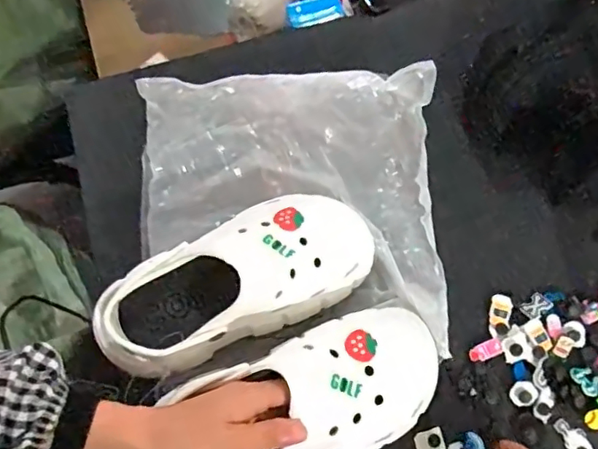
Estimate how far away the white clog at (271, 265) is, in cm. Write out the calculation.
Edges: (101, 351), (365, 220)
True size: about 25.7 cm
Size in the image = sqrt((365 - 101)^2 + (351 - 220)^2) = 295 px
Focal length: about 560 px
Depth = focal length * true size / size in the image = 560 * 25.7 / 295 = 48.8 cm
